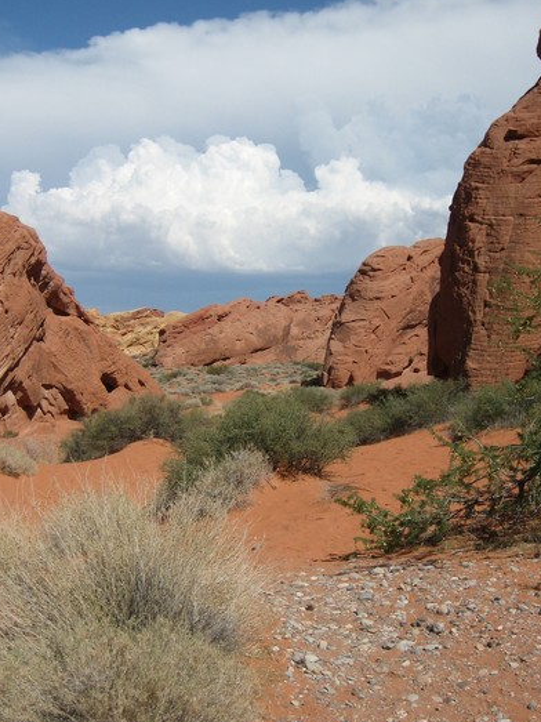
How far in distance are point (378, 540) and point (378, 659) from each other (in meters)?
2.74

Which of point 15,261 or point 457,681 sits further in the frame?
point 15,261

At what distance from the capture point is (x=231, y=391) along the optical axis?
107 ft

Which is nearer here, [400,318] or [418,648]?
[418,648]

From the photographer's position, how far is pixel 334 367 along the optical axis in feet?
93.3

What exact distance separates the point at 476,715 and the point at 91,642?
1999 millimetres

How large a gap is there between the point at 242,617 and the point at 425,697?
1.10 metres

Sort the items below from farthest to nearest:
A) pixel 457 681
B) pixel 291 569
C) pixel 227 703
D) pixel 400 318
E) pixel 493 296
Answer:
pixel 400 318 > pixel 493 296 > pixel 291 569 > pixel 457 681 > pixel 227 703

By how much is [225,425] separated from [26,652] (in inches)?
332

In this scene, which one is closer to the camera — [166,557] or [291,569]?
[166,557]

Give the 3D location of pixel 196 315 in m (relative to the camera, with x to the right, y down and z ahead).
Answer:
(-4.53, -2.79, 49.06)

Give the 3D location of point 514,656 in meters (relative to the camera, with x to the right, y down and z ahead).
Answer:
(1.41, 1.71, 4.62)

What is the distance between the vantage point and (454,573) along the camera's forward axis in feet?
19.6

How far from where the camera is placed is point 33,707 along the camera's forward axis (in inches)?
134

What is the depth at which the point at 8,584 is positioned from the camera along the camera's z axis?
445 cm

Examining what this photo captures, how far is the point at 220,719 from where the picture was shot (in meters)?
3.55

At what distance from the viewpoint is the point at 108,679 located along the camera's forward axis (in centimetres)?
349

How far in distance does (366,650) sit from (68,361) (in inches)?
602

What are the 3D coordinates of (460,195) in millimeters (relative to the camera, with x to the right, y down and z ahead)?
(4336, -3782, 18311)

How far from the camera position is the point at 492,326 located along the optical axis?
16.9m

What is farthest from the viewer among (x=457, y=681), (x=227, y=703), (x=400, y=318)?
(x=400, y=318)

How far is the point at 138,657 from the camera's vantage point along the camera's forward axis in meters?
3.60

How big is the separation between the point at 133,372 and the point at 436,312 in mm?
8204
